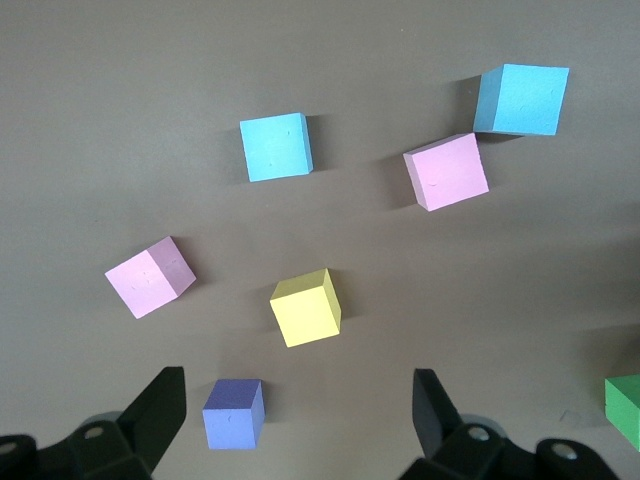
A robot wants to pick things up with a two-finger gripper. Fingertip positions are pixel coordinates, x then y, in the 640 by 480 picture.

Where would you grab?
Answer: [[132, 244], [176, 306]]

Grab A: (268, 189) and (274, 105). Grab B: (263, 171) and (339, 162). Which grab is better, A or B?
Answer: A

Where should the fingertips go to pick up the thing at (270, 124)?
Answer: [[241, 152], [317, 141]]

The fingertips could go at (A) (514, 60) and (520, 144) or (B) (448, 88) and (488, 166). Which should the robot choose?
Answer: A

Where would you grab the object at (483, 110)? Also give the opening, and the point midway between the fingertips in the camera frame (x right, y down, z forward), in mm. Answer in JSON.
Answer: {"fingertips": [[507, 148], [524, 54]], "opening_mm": 89, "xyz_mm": [193, -142, 385]}

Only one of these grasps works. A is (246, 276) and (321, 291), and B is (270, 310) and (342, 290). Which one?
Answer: B

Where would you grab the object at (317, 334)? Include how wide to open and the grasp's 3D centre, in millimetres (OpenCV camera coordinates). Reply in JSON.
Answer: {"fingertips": [[269, 296], [344, 305]], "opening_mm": 88, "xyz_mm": [-19, 66, 453]}

